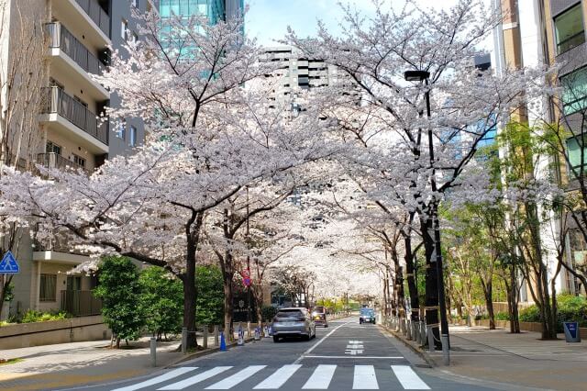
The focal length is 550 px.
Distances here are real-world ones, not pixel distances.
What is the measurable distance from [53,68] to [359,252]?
2305 cm

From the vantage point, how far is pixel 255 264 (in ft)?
126

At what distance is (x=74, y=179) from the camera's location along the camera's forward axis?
1702 cm

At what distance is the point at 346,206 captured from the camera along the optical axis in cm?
3409

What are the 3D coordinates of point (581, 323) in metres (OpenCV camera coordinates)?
(12.93, 5.75, 24.77)

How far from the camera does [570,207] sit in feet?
65.6

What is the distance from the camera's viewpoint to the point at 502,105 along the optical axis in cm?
1936

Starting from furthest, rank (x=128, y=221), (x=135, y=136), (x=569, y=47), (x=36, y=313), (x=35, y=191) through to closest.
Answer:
(x=135, y=136)
(x=569, y=47)
(x=36, y=313)
(x=128, y=221)
(x=35, y=191)

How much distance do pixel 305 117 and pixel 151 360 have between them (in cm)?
1028

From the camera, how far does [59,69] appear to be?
90.4 ft

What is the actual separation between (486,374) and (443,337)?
2047mm

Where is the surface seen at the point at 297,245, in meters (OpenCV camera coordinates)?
(0.32, 3.82, 42.09)

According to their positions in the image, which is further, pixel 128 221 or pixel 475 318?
pixel 475 318

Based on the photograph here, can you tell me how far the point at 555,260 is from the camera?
34125 mm

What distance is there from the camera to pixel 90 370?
15.4m

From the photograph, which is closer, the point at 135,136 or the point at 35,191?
the point at 35,191

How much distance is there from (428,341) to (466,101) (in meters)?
8.68

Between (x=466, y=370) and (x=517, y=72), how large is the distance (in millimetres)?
10818

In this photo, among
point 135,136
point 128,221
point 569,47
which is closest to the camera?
point 128,221

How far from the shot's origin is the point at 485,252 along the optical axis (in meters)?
34.2

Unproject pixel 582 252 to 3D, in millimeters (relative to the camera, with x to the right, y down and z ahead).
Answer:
(15085, 2988, 28719)

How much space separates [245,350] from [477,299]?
26.9 m
